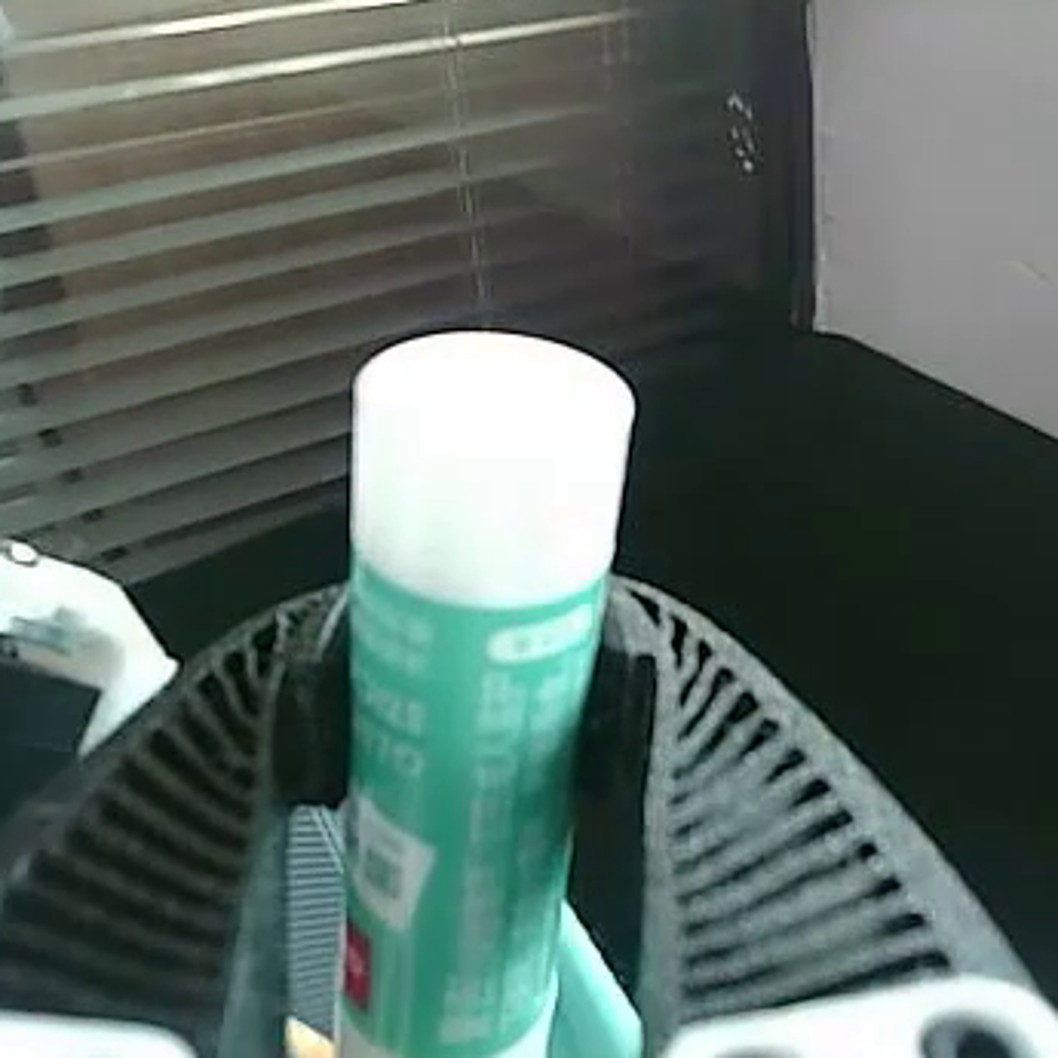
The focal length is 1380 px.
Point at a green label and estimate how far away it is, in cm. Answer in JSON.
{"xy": [467, 691], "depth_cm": 11.7}
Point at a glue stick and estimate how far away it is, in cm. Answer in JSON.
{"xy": [489, 437], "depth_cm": 10.8}
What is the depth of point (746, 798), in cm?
10.2
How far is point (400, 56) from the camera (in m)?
0.695
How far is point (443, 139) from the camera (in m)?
0.721
